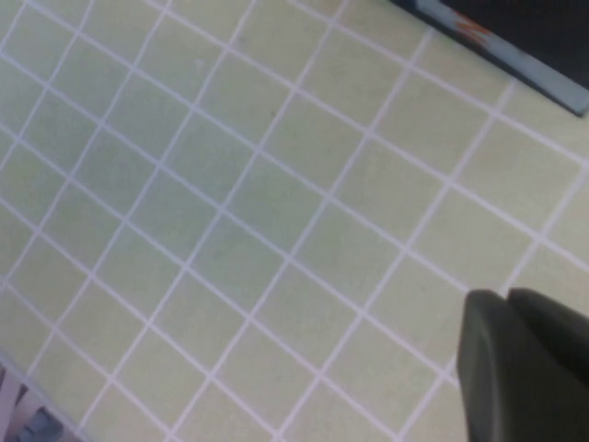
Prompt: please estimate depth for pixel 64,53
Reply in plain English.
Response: Seen from the camera, pixel 64,53 lies at a depth of 36.0 centimetres.

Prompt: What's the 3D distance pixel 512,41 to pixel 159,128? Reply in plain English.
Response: Between pixel 512,41 and pixel 159,128, the distance is 19.7 centimetres.

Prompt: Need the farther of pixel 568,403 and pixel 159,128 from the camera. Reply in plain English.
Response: As for pixel 568,403 and pixel 159,128, the farther away is pixel 159,128.

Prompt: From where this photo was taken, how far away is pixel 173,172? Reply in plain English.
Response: The camera is separated from pixel 173,172 by 32.9 centimetres.

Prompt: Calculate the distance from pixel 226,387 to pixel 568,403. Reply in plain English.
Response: The direct distance between pixel 226,387 and pixel 568,403 works out to 26.8 centimetres.

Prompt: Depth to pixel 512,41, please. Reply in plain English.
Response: The depth of pixel 512,41 is 26.0 centimetres.

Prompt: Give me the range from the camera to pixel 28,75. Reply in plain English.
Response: Relative to the camera, pixel 28,75 sits at a depth of 36.8 centimetres.

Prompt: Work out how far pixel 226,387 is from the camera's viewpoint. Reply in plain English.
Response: The depth at pixel 226,387 is 31.6 centimetres.

